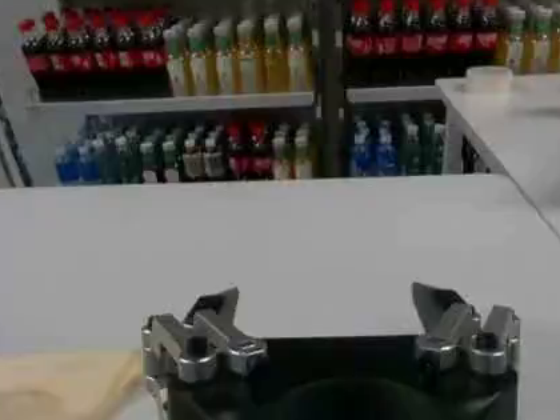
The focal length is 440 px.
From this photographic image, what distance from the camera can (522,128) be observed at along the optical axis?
742 mm

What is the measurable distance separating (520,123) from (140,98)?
106.0cm

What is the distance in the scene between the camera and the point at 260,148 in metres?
1.402

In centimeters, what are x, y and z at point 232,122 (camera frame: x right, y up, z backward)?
(-15.9, 30.2, -153.4)

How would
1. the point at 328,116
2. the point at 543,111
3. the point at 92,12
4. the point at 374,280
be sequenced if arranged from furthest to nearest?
1. the point at 92,12
2. the point at 328,116
3. the point at 543,111
4. the point at 374,280

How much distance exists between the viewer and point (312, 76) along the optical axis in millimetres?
1309

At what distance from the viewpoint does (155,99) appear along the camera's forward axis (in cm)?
135.8

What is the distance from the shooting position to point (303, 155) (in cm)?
140.5

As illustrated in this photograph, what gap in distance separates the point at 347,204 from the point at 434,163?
91.0 cm

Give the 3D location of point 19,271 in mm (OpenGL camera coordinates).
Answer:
(-273, -64, -487)

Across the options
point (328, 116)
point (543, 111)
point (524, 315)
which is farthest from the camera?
point (328, 116)

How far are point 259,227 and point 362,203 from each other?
0.133 m

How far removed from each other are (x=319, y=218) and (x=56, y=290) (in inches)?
11.24

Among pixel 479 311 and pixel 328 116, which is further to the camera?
pixel 328 116

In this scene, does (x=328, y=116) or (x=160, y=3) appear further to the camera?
(x=160, y=3)

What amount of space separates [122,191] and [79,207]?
0.194 ft

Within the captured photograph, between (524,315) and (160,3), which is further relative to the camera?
(160,3)

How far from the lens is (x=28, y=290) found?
0.456 metres

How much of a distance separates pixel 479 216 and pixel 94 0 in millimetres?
1572

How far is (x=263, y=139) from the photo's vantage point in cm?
139.5

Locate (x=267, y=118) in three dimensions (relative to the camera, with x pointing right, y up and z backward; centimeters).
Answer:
(-4.0, 31.5, -151.9)

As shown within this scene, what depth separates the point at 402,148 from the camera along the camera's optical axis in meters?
1.343

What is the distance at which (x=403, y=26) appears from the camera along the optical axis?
1218 millimetres
